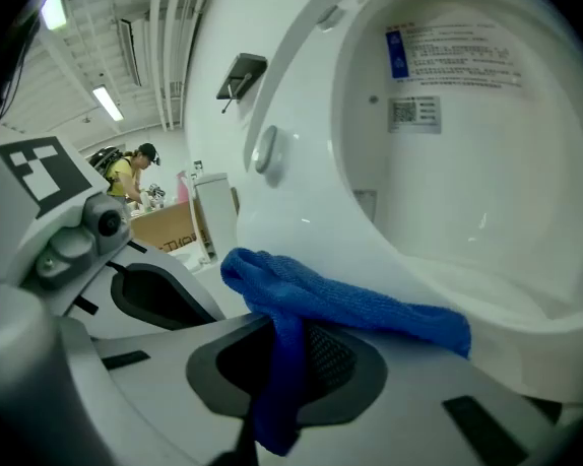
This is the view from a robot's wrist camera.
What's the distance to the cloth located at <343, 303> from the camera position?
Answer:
approximately 8.2 cm
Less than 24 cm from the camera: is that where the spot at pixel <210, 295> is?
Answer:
yes
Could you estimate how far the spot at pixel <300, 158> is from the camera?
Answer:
approximately 9.9 cm
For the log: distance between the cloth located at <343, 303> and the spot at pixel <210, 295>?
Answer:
approximately 10.2 cm
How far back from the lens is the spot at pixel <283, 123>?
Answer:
approximately 11.2 cm
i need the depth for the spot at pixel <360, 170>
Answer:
approximately 14.6 cm
